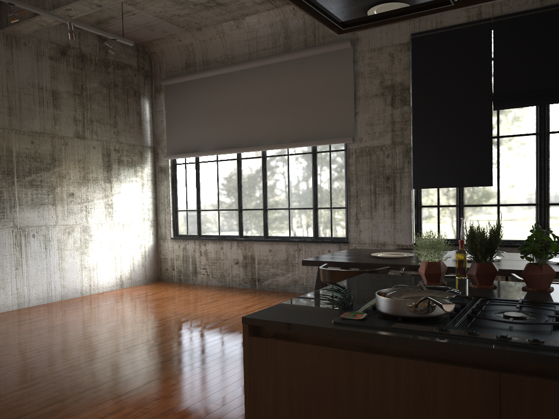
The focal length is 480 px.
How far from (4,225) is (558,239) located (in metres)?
8.28

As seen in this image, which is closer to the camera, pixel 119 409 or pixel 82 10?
pixel 119 409

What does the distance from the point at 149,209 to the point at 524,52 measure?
7.80 m

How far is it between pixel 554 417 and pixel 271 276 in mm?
8268

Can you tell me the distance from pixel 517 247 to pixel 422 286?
617cm

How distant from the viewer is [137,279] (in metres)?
10.5

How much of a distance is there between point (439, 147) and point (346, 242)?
2239mm

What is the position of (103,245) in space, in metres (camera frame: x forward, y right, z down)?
(9.76, -3.54, 0.42)

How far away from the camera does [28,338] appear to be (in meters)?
6.35

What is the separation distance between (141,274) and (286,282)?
342 cm

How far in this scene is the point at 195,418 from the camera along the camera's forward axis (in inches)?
151

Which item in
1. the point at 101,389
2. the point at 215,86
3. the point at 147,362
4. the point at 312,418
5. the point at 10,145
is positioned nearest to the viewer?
the point at 312,418

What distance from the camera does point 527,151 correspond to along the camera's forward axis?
7176 millimetres

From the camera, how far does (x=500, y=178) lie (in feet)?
24.2

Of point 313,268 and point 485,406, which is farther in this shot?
point 313,268

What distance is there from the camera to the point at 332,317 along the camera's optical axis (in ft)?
5.82

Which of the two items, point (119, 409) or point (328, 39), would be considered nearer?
point (119, 409)

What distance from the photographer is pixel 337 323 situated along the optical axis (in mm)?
1677

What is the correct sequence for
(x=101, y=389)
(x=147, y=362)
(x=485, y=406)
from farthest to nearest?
(x=147, y=362)
(x=101, y=389)
(x=485, y=406)

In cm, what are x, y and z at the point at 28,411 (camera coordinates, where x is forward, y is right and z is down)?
(405, -210, 156)

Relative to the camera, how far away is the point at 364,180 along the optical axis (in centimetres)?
841

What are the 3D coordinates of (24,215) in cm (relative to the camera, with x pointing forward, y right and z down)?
(835, -440, -17)

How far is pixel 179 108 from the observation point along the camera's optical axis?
34.4ft
